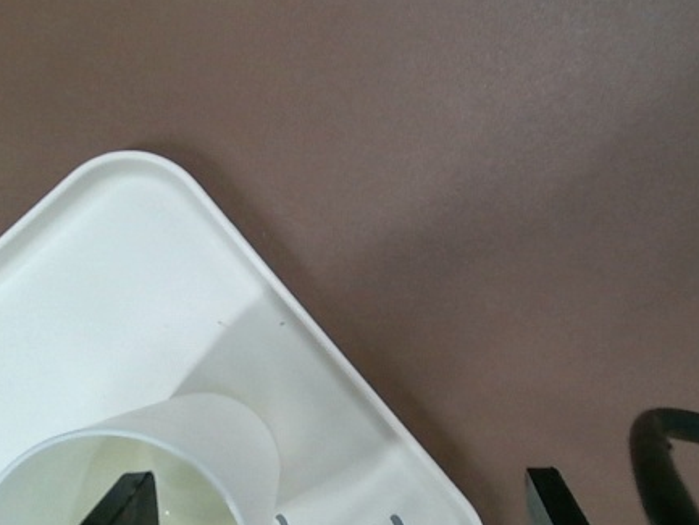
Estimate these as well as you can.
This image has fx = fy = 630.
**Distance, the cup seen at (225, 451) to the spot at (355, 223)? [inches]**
About 3.8 inches.

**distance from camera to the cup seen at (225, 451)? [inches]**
About 7.5 inches.

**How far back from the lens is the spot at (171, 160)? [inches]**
About 9.8 inches.

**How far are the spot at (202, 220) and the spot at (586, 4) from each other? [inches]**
About 6.7 inches.

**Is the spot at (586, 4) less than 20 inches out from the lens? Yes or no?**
Yes.

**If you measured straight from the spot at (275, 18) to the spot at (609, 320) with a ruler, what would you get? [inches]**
About 6.9 inches.

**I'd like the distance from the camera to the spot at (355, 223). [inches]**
About 9.6 inches.

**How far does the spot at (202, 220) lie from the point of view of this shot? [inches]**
About 9.6 inches.

